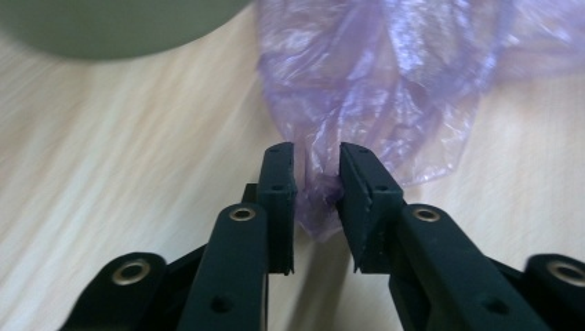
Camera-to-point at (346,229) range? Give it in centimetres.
8.9 cm

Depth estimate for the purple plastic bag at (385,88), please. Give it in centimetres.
11.7 cm

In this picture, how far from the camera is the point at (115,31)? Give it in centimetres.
12.5 cm

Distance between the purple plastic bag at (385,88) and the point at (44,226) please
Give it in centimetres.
13.7 cm

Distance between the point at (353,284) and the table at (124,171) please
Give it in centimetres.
9.5 cm

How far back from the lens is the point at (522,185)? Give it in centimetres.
11.5 cm

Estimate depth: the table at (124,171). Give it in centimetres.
11.6 cm

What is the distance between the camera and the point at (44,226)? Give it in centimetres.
10.7 cm

